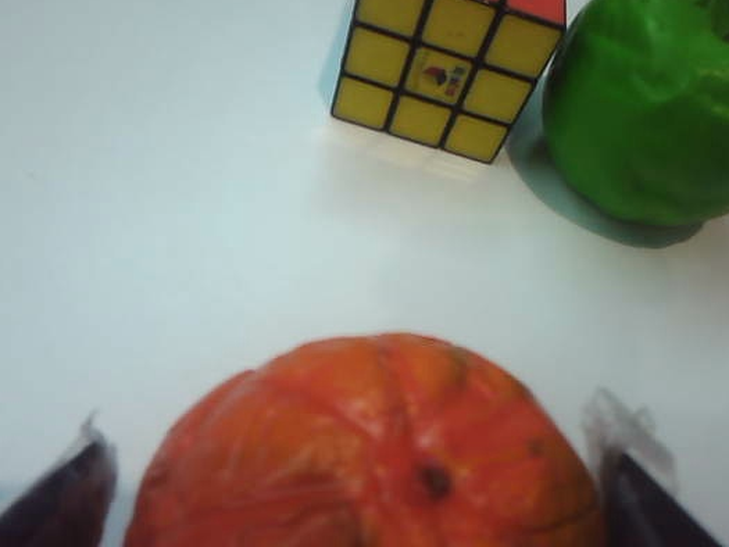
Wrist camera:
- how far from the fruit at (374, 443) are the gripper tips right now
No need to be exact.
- Around 1 cm, I'd say.
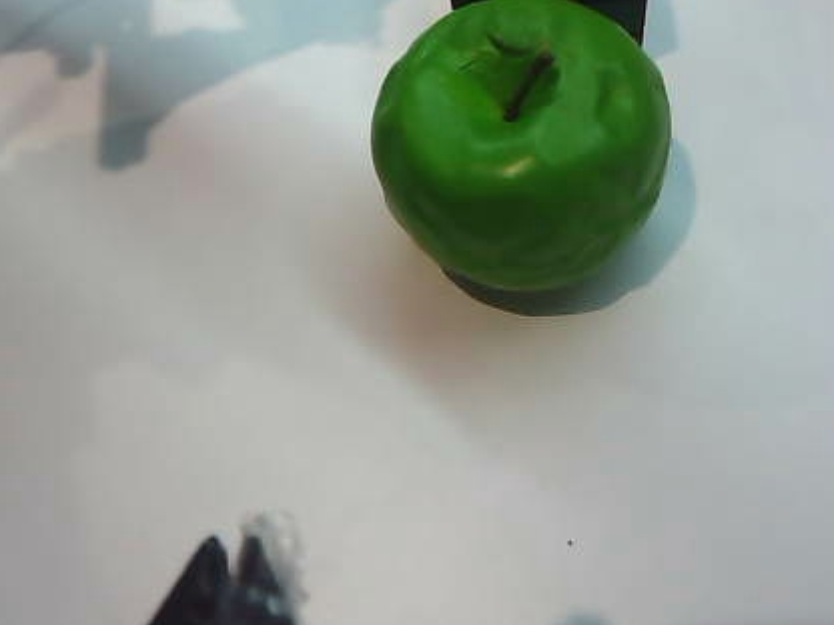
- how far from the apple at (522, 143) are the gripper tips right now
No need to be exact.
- Around 15 cm, I'd say.
